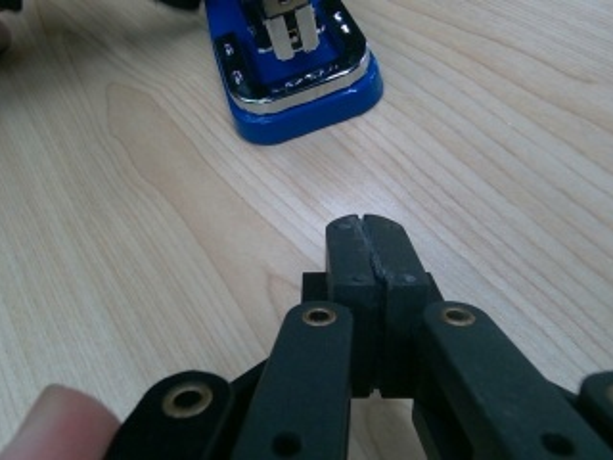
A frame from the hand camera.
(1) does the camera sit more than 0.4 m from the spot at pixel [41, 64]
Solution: no
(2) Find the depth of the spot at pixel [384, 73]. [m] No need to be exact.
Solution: Close to 0.16 m.
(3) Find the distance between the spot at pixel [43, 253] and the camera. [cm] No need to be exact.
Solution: Depth: 15 cm.
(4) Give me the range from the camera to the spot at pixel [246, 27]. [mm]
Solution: 169 mm from the camera.
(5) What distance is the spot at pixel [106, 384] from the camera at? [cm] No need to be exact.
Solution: About 12 cm from the camera.
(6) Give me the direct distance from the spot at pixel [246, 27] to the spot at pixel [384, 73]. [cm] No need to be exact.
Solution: It's about 6 cm.
